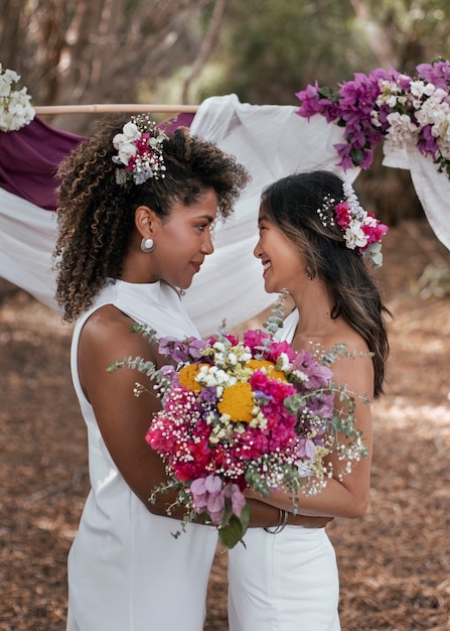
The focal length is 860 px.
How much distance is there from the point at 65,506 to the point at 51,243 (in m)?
2.45

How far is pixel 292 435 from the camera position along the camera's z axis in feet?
5.90

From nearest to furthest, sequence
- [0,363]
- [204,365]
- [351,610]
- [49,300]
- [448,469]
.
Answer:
[204,365]
[49,300]
[351,610]
[448,469]
[0,363]

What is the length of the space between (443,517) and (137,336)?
3421 mm

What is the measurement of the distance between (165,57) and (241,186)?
36.2 feet

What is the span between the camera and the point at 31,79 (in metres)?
7.99

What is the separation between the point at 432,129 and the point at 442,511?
2871mm

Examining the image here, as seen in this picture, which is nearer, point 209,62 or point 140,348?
point 140,348

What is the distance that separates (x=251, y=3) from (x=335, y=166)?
1087 centimetres

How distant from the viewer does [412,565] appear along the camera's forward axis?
4508mm

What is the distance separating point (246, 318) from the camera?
3.53m

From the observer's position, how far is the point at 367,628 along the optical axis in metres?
3.94

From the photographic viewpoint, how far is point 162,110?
10.2 ft

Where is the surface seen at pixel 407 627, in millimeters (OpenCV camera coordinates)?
(834, 1427, 3922)

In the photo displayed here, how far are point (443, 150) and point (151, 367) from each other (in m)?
1.66

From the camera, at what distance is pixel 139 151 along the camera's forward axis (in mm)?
2352

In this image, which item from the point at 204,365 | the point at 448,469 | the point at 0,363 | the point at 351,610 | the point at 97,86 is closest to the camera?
the point at 204,365

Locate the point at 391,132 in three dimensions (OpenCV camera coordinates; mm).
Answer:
(596, -656, 3074)

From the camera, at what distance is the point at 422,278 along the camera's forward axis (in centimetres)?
1078

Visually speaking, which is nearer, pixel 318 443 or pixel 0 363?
pixel 318 443

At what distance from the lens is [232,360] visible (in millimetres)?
1855

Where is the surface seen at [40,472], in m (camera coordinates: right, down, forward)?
(-1.24, 1.05, 5.75)

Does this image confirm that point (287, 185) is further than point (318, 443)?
Yes
